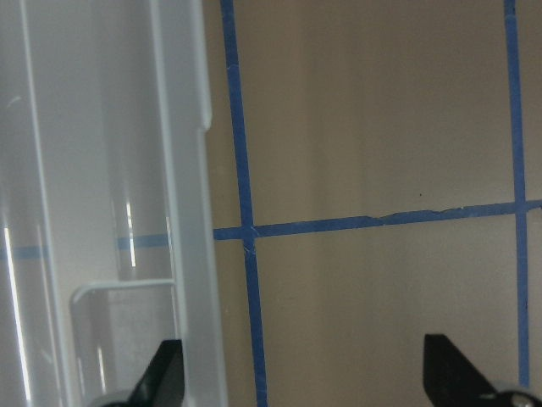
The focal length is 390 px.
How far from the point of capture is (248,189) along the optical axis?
327mm

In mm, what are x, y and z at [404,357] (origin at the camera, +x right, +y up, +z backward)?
(116, -136, -348)

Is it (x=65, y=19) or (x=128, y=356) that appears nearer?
(x=65, y=19)

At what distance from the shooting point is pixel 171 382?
12.8 cm

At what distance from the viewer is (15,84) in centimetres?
31.0

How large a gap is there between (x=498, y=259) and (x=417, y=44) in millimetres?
198

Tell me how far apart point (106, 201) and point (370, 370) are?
269mm

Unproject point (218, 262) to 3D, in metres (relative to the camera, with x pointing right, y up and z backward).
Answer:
(-0.046, -0.049, -0.331)

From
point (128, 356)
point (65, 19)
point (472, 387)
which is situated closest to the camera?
point (472, 387)

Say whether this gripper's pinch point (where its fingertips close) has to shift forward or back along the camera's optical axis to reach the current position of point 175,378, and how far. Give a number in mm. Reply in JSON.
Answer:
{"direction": "back", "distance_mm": 28}

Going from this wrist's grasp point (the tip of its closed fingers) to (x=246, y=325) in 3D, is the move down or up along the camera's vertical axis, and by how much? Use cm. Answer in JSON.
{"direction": "down", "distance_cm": 4.6}

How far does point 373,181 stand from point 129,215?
0.205 m

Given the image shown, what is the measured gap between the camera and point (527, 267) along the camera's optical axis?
0.347m

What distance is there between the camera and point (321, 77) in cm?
32.2

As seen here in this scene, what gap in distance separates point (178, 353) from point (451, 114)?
296 millimetres

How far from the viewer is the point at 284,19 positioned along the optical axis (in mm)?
316

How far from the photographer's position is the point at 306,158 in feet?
1.074

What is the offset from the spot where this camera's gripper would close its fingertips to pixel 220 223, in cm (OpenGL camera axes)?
(-5.5, 4.1, -16.8)

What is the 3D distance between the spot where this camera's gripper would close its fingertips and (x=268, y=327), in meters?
0.186

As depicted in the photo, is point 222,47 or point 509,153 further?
point 509,153

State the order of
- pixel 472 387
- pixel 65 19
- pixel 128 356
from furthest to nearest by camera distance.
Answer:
pixel 128 356 → pixel 65 19 → pixel 472 387

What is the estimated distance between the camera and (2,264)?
32.2cm

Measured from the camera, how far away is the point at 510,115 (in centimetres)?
33.3

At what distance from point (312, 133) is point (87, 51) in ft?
0.625

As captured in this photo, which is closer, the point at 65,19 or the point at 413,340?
the point at 65,19

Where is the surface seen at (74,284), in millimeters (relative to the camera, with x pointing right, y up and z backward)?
(-165, -67, -327)

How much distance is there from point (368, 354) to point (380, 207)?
0.130 metres
